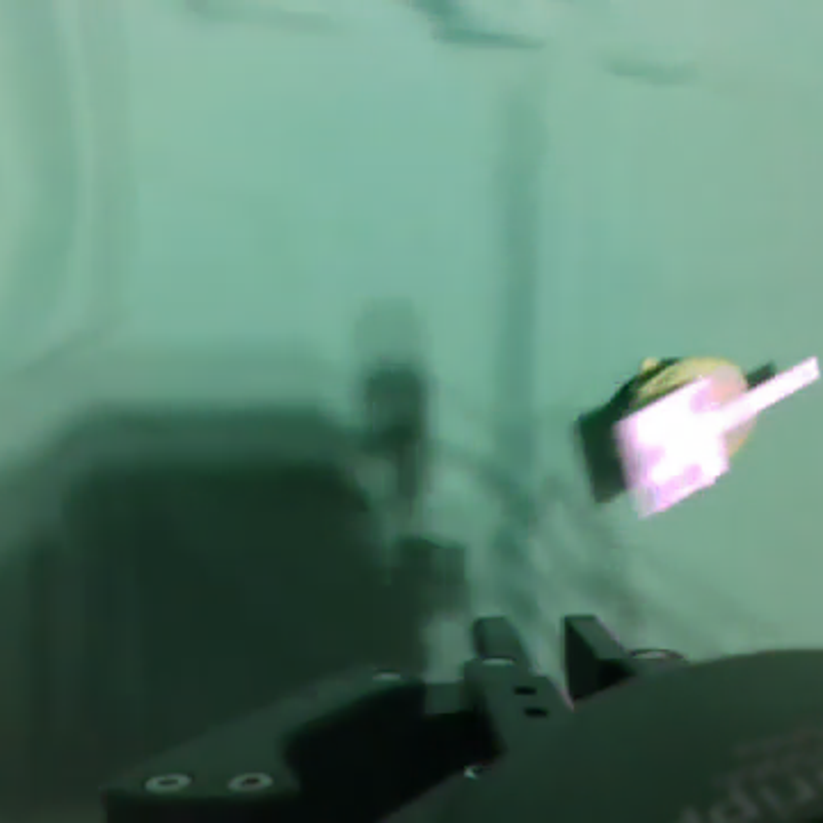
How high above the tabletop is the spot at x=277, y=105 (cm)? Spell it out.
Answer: Zero centimetres
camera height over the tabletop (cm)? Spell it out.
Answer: Forty centimetres
